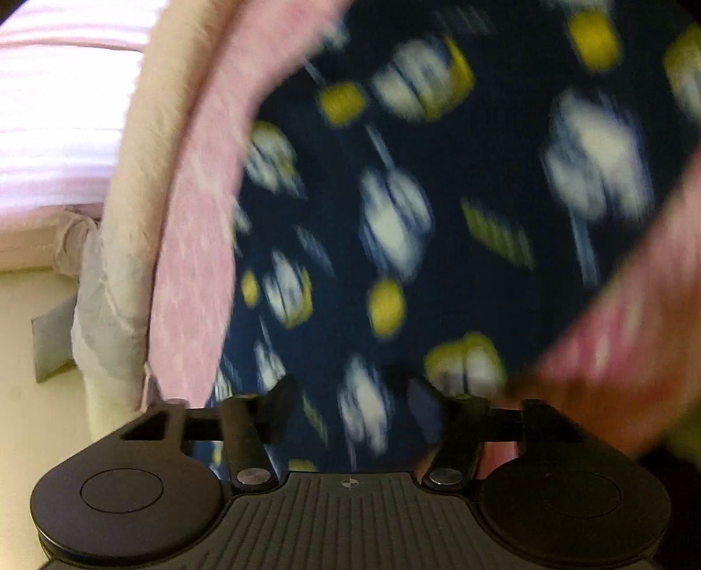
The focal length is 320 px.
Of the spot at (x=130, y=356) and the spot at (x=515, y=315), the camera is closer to the spot at (x=515, y=315).
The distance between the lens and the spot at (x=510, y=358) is 142 millimeters.
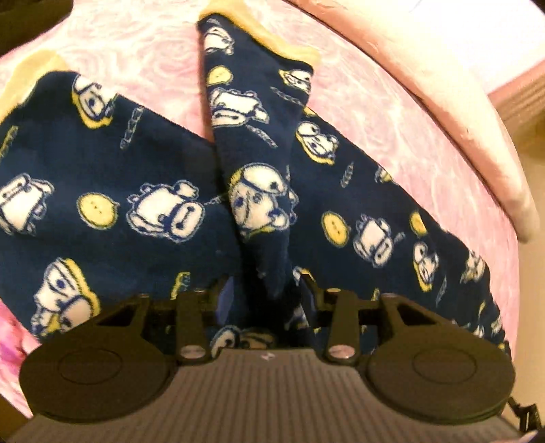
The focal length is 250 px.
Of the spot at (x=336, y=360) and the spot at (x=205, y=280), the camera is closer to the spot at (x=336, y=360).
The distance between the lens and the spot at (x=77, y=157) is 142 millimeters.
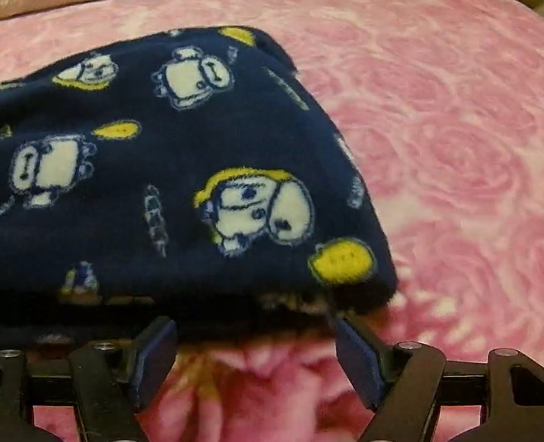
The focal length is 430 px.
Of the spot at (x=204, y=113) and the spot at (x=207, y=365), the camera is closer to the spot at (x=207, y=365).
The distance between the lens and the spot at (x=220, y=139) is 217 millimeters.
